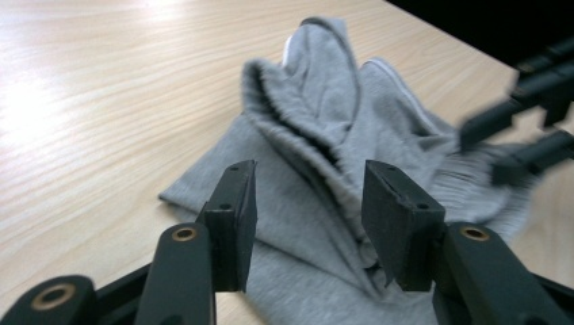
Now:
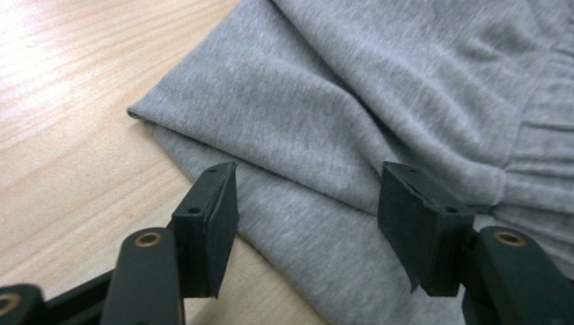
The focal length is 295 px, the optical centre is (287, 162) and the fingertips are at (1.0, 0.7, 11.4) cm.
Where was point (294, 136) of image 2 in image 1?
[279, 215]
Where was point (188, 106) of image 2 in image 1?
[205, 193]
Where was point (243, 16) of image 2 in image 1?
[239, 128]
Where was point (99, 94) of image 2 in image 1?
[135, 179]
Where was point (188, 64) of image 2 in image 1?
[204, 163]
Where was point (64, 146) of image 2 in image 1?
[110, 220]
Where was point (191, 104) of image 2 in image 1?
[207, 192]
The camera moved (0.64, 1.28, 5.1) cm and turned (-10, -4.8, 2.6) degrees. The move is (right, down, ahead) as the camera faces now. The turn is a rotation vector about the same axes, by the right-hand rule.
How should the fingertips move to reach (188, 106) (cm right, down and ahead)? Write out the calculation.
Same point in image 1: (205, 193)
Lens distortion: small
Without the rotation = (205, 193) rotated by (10, 4.8, -2.6) degrees = (232, 144)
Shift in x = 232 − 188 = 44 px
Pixels from centre = 232 − 287 = -55 px
Depth = (focal length × move right − pixels from centre × move ahead) ÷ shift = (295 × 0.64 − (-55) × 5.1) ÷ 44 = (188.8 − (-280.5)) ÷ 44 = 469.3 ÷ 44 = 10.7 cm
Right of the camera = (x − centre x) × depth ÷ focal length = (188 − 287) × 10.7 ÷ 295 = -3.6 cm
Down from the camera = (y − centre y) × depth ÷ focal length = (106 − 162) × 10.7 ÷ 295 = -2.0 cm
From the fingertips = (right, down, depth) − fingertips = (-3.6, -2.0, 10.7) − (1.0, 0.7, 11.4) = (-4.6, -2.7, -0.7) cm
Between the fingers? no
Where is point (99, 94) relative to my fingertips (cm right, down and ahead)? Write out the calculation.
Same point in image 1: (135, 179)
Lens distortion: small
Without the rotation = (135, 179) rotated by (10, 4.8, -2.6) degrees = (164, 134)
Shift in x = 164 − 99 = 65 px
Pixels from centre = 164 − 287 = -123 px
Depth = (focal length × move right − pixels from centre × move ahead) ÷ shift = (295 × 0.64 − (-123) × 5.1) ÷ 65 = (188.8 − (-627.3)) ÷ 65 = 816.1 ÷ 65 = 12.6 cm
Right of the camera = (x − centre x) × depth ÷ focal length = (99 − 287) × 12.6 ÷ 295 = -8.0 cm
Down from the camera = (y − centre y) × depth ÷ focal length = (94 − 162) × 12.6 ÷ 295 = -2.9 cm
From the fingertips = (right, down, depth) − fingertips = (-8.0, -2.9, 12.6) − (1.0, 0.7, 11.4) = (-9.0, -3.6, 1.2) cm
Between the fingers? no
